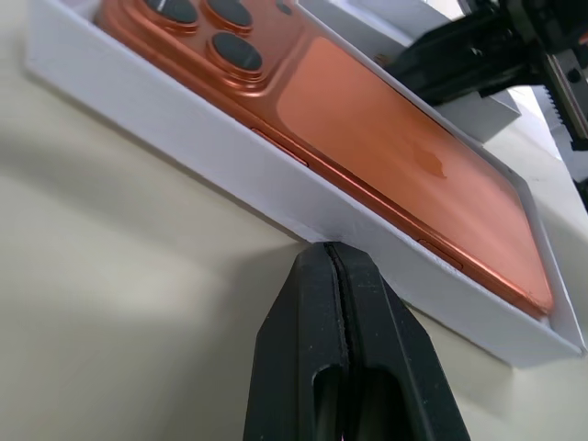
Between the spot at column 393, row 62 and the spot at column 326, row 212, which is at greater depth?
spot at column 393, row 62

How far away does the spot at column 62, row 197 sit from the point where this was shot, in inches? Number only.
3.0

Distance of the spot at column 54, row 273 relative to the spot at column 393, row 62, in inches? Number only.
6.6

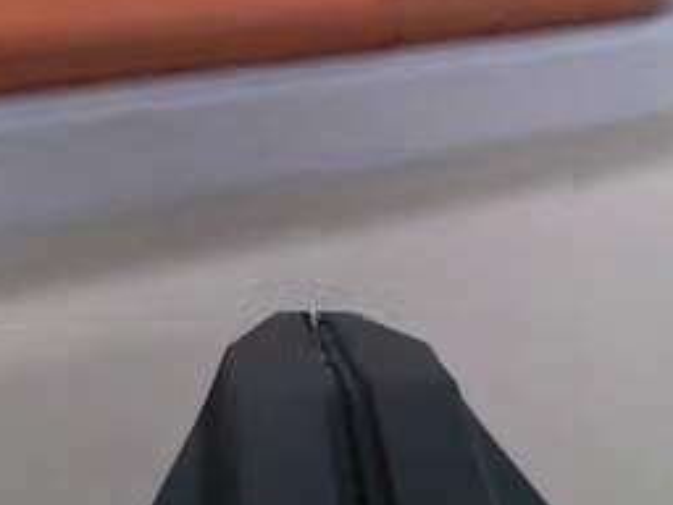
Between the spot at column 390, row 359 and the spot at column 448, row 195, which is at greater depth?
spot at column 448, row 195

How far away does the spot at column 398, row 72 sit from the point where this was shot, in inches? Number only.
5.6

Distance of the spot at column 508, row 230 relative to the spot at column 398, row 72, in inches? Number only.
1.1

